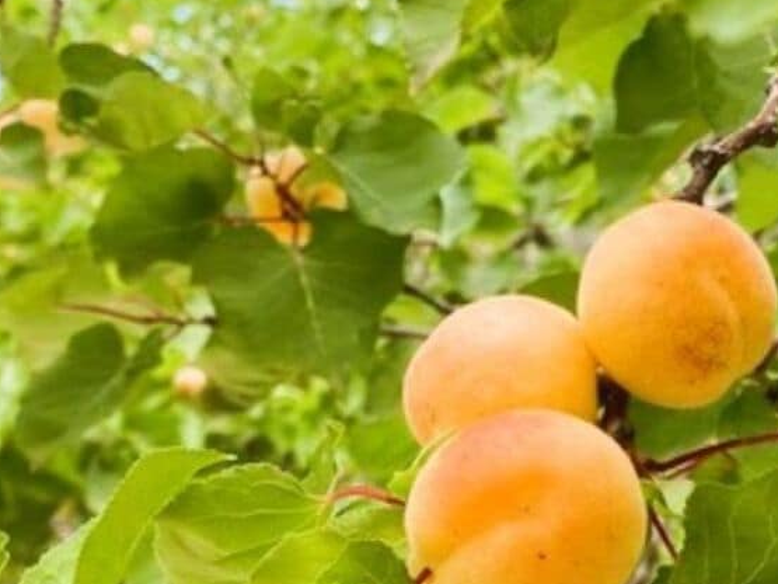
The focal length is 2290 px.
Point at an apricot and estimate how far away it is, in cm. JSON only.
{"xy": [526, 522], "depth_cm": 39.3}
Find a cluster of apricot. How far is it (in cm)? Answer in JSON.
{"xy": [546, 440], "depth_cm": 40.3}
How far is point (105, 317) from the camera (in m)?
0.77
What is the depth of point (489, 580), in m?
0.40
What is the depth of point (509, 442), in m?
0.40
